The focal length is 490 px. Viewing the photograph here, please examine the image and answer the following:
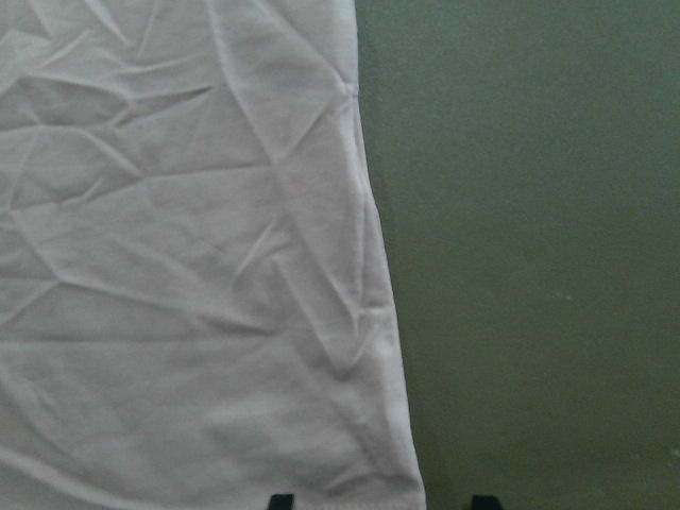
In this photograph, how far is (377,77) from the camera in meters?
0.161

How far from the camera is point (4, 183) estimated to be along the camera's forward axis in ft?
0.513

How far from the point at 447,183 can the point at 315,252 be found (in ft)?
0.158

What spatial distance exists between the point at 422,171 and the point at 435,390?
0.227 feet

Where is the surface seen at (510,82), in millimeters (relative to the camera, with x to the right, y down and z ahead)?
(55, -56, 161)

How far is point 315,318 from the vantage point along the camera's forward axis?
0.504ft

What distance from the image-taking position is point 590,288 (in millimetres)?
156

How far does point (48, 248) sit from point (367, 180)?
10.3 centimetres

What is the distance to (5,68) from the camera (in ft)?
0.522

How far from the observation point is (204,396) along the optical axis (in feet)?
0.499

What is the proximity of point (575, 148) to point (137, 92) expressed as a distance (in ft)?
0.469

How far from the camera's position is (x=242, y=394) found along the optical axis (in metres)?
0.152

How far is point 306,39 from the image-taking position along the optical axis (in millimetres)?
160

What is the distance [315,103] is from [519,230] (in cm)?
7.7

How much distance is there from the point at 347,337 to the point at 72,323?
86 mm

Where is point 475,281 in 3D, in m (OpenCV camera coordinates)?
(0.042, 0.009, 0.156)

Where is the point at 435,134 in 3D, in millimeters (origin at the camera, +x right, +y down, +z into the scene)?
(30, -39, 159)

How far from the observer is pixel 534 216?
158 mm
